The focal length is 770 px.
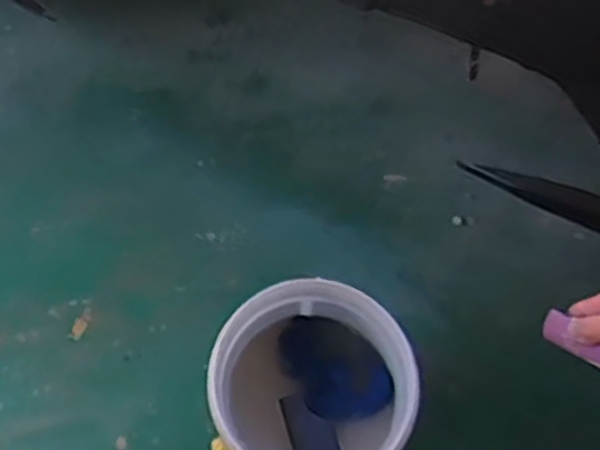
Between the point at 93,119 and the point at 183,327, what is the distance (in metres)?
0.494

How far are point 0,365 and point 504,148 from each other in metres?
1.046

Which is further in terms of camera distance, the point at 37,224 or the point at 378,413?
the point at 37,224

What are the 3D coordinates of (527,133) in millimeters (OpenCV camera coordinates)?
(455, -186, 1584)

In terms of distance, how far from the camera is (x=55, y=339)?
143.9 cm

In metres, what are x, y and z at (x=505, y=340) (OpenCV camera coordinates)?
(0.359, 0.202, 1.406)

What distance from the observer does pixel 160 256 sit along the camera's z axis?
1550 mm

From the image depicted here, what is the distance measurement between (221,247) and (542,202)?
0.594 m

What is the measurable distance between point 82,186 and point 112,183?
63 mm

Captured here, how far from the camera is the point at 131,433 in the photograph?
1.380 metres

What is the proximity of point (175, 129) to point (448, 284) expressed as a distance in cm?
63.5

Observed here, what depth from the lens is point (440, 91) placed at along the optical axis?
5.284 ft

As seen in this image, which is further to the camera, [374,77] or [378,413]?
[374,77]

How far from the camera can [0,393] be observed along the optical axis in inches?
54.90

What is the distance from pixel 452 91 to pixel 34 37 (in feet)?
2.950

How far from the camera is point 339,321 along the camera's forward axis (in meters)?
1.273

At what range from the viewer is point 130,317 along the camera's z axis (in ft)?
4.810

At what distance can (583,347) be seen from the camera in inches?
28.59

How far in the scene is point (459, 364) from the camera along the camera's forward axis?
1.448 metres

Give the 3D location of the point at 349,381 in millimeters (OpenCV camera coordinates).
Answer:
(78, 251, 1275)
